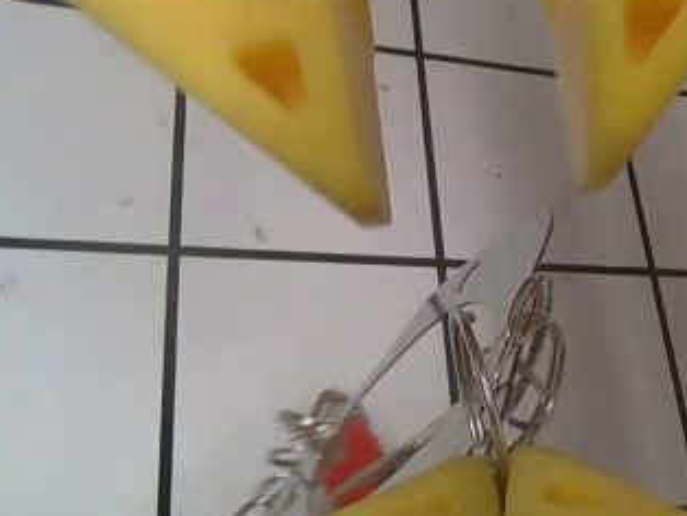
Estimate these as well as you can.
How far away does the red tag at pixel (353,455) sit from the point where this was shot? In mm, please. around 301 millimetres
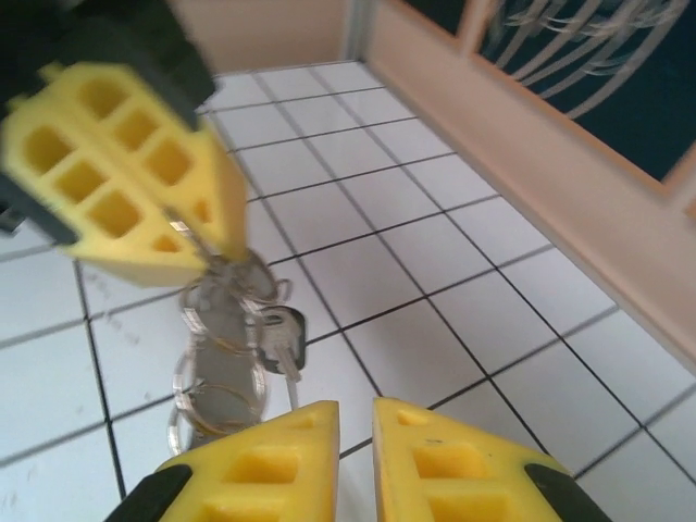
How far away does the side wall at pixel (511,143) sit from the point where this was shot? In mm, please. around 591 millimetres
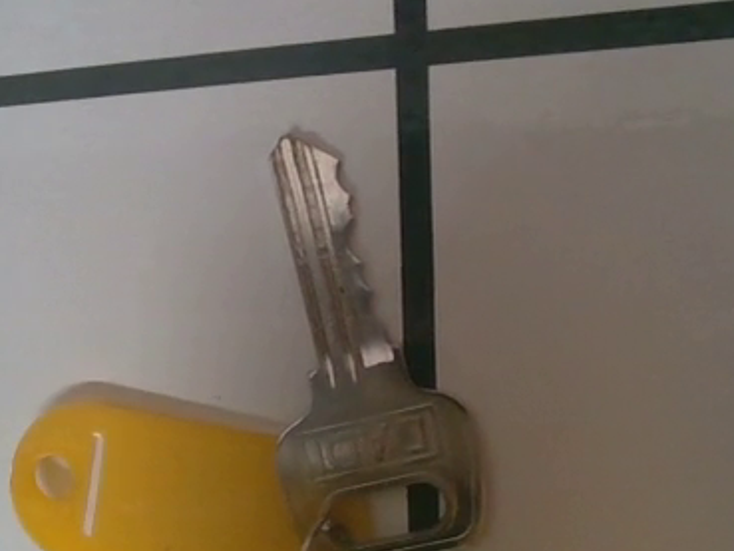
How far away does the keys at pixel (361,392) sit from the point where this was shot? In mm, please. around 96 millimetres
